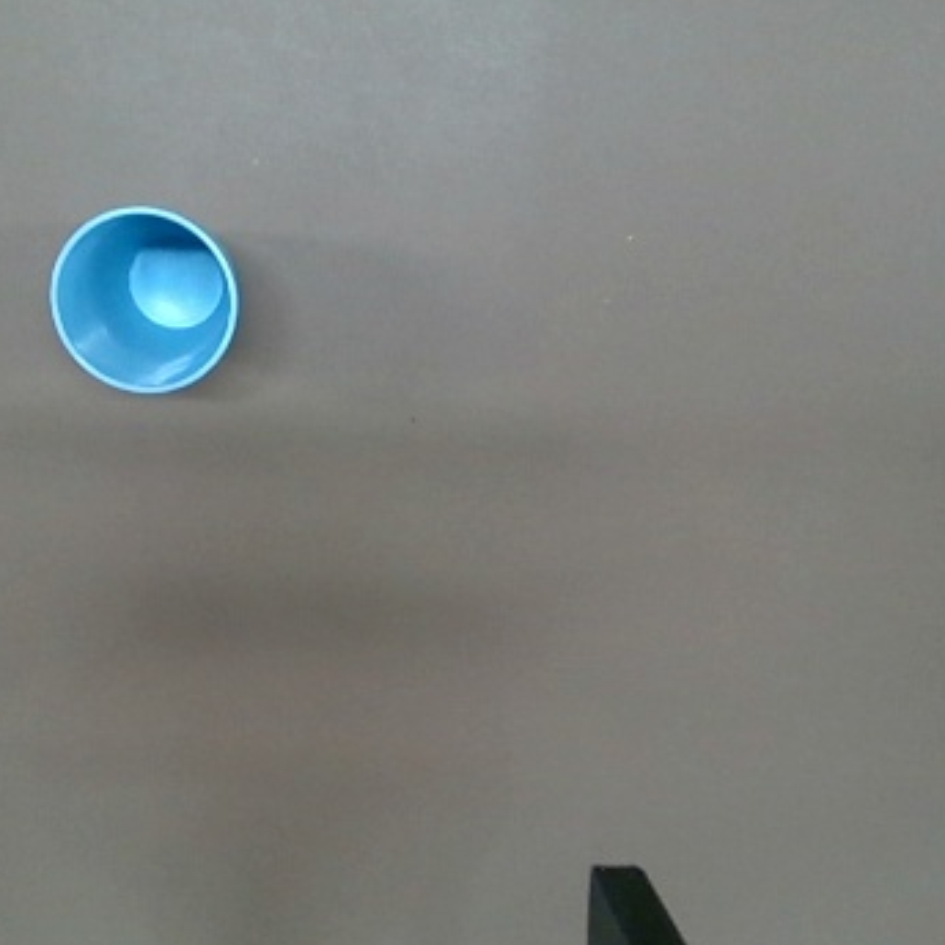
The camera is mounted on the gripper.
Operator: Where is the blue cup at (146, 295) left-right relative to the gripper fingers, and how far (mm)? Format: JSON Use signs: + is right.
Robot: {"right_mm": -94}
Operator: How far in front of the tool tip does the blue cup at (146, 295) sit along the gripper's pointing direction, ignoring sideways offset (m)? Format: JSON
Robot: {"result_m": 0.400}
